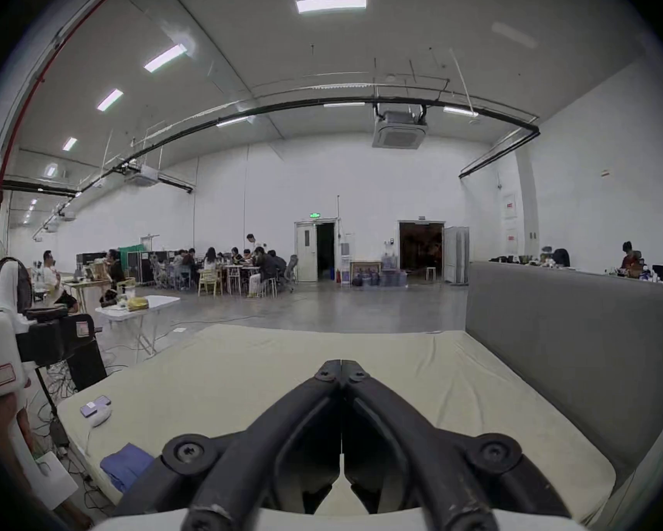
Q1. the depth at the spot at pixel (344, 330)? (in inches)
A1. 115.4 inches

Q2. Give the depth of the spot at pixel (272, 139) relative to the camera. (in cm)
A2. 627.1 centimeters

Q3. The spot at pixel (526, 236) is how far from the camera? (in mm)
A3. 5220 millimeters

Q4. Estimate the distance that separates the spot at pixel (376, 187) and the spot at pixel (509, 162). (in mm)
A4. 5101 millimeters

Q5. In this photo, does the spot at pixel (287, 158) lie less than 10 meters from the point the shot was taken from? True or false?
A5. true

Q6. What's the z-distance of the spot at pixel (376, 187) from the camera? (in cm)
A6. 694.9 centimeters

